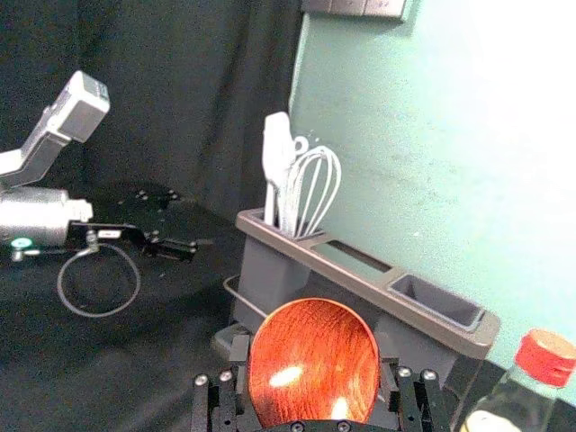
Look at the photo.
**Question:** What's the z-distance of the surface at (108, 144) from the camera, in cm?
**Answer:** 77.4

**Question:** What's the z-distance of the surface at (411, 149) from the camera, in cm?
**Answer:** 78.8

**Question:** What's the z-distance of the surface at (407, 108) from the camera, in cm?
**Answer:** 77.9

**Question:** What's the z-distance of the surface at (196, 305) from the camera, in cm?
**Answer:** 45.8

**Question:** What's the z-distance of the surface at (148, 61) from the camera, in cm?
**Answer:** 74.6

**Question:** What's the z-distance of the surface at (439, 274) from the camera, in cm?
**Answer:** 79.5

